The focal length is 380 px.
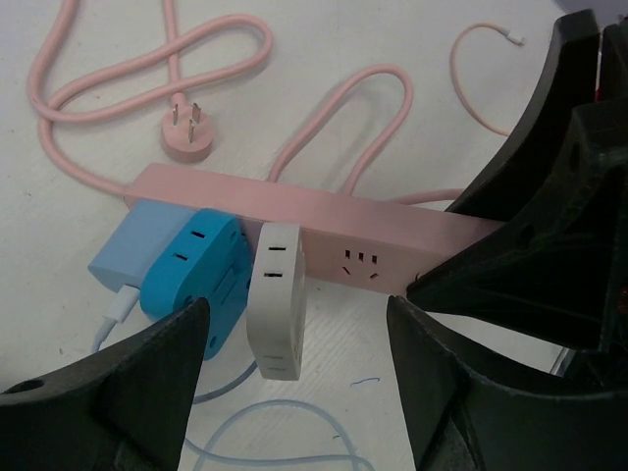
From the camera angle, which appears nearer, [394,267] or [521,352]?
[394,267]

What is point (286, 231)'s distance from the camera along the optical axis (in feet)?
0.53

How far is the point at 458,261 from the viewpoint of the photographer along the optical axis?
0.16 metres

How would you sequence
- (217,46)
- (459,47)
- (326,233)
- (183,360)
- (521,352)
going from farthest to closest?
(459,47) > (521,352) > (217,46) > (326,233) > (183,360)

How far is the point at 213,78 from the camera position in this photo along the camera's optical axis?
293 millimetres

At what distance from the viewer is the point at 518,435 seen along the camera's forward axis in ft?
0.18

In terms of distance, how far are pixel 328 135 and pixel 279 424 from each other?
223mm

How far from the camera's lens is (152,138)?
0.903 ft

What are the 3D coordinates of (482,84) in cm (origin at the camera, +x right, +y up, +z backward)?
(15.7, 15.0, -36.9)

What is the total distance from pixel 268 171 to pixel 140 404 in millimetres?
227

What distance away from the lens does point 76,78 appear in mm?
266

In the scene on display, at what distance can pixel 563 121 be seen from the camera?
0.448 feet

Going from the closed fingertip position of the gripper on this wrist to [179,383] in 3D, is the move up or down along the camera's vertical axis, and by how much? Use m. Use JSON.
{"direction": "down", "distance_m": 0.018}

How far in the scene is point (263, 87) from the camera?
30.5 cm

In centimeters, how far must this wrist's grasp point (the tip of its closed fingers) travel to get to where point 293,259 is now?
1.6

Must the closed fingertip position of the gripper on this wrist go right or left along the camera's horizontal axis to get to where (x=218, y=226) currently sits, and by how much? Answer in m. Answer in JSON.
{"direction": "left", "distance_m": 0.036}

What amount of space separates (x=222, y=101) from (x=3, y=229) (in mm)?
170

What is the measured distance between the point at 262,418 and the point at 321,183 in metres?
0.18

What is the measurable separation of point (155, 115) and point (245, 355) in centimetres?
18.6

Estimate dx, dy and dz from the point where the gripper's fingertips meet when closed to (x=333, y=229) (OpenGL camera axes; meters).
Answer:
(0.014, 0.029, -0.024)

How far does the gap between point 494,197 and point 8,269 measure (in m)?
0.28

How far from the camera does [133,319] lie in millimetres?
253

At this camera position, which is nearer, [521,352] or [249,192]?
[249,192]

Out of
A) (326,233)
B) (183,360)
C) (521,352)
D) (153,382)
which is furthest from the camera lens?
(521,352)

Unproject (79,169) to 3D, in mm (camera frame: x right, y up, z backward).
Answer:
(-164, 47, -258)

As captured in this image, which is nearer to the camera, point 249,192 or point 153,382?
point 153,382

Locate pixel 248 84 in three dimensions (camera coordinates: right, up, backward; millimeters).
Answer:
(-57, 122, -303)
